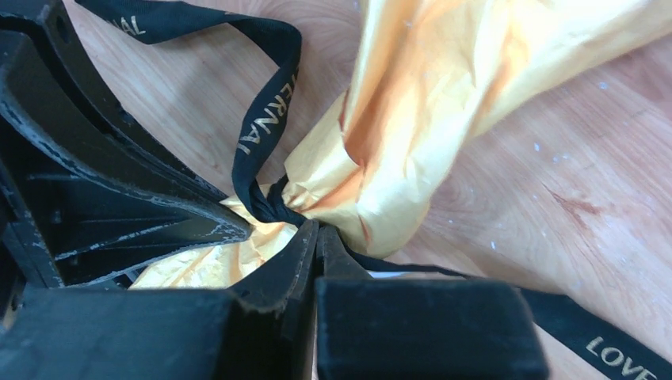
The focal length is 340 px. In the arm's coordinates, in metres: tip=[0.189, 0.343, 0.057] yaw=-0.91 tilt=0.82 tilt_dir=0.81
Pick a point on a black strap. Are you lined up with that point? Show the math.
Black strap: pixel (154, 21)
Spot straight below the gripper: (334, 214)
Gap right in the picture ≈ -0.092 m
Gap up in the picture ≈ 0.105 m
Picture right, in the arm's axes = (cos(yaw), sin(yaw)) = (cos(-0.91), sin(-0.91)) = (0.614, -0.790)
Picture up, in the arm's axes = (-sin(yaw), cos(yaw)) = (0.790, 0.614)
Move = gap right × picture right + gap up × picture up = -0.092 × (0.614, -0.790) + 0.105 × (0.790, 0.614) = (0.026, 0.137) m
Goal = tip + move = (0.189, 0.343) + (0.026, 0.137) = (0.215, 0.480) m
Distance to move = √(0.026² + 0.137²) = 0.139 m
Lined up (within 0.02 m)? 0.139 ≥ 0.02, so no
